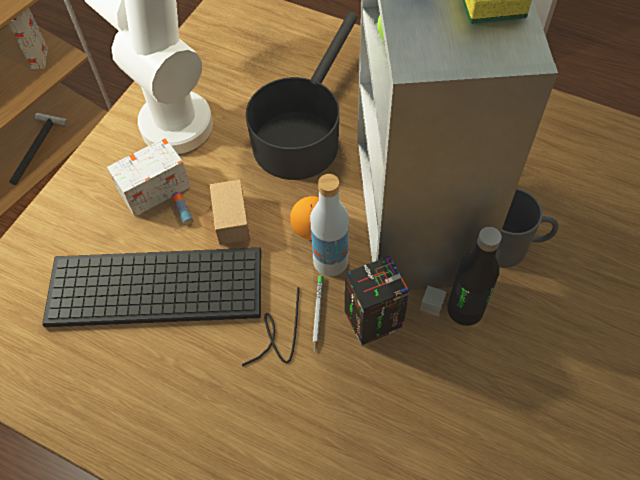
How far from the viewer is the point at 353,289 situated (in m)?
1.056

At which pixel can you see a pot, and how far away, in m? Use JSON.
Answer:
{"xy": [298, 119], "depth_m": 1.398}

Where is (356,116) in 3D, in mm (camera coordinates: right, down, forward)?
(72, -242, 1403)

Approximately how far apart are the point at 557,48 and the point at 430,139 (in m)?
1.938

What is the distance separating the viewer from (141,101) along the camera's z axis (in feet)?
4.719

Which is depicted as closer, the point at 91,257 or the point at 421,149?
the point at 421,149

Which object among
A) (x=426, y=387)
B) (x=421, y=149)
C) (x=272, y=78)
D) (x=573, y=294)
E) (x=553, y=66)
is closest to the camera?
(x=553, y=66)

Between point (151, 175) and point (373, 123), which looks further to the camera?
point (151, 175)

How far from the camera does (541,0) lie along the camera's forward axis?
2.267m

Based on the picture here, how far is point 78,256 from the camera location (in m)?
1.238

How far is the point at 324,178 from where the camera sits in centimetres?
104.3

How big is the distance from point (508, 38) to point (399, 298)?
413 mm

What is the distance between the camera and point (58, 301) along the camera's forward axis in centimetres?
119.0

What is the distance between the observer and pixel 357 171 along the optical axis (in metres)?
1.334

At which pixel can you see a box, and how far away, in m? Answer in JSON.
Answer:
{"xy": [375, 300], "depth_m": 1.045}

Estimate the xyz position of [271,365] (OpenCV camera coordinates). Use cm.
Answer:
(-7.7, 20.0, 114.0)

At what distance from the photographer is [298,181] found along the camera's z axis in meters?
1.326

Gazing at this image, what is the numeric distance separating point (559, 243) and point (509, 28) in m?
0.530

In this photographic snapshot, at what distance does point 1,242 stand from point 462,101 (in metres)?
0.878
